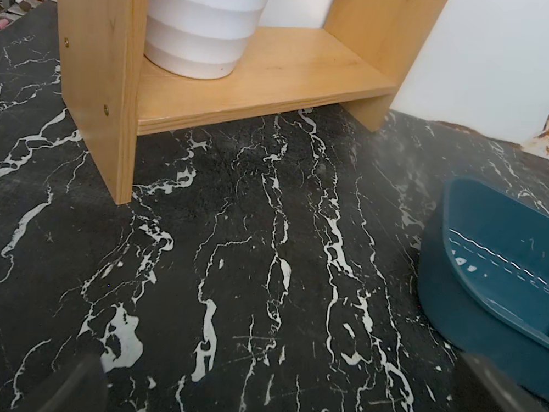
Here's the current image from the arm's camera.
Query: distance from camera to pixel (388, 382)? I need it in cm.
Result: About 27.6 centimetres.
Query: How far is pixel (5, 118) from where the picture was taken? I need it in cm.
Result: About 32.8 centimetres.
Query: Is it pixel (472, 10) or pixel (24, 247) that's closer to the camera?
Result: Pixel (24, 247).
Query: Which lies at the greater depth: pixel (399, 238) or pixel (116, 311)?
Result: Pixel (399, 238).
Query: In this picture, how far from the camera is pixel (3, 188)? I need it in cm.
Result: About 28.3 centimetres.
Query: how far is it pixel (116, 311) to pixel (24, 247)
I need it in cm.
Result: About 7.8 centimetres.
